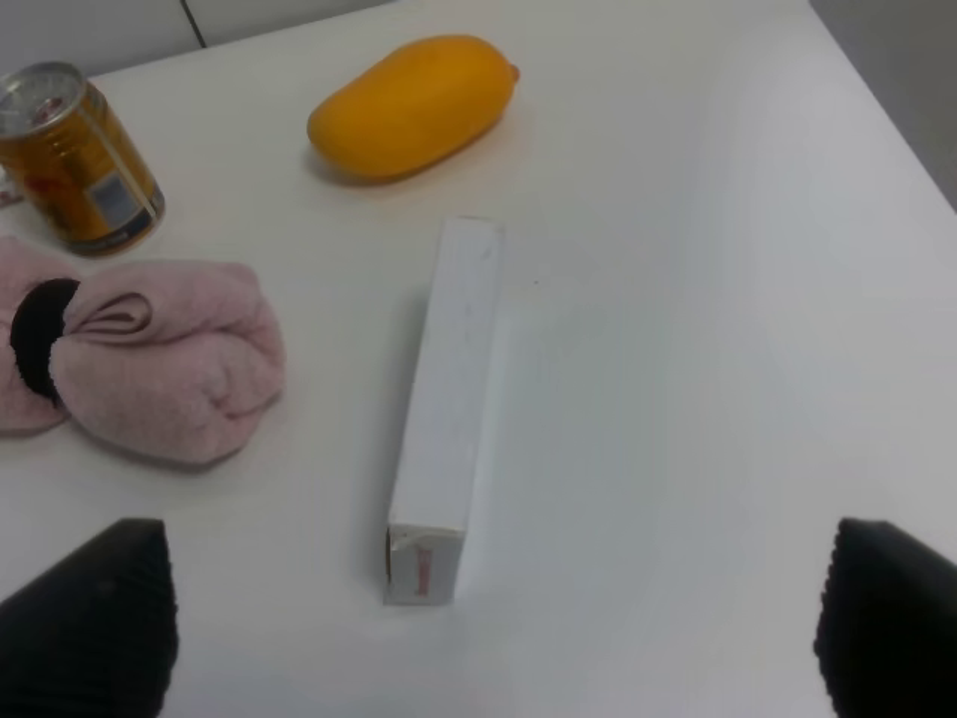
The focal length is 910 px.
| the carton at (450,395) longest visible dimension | 16.9 cm |
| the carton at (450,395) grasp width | 2.9 cm |
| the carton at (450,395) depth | 36.0 cm |
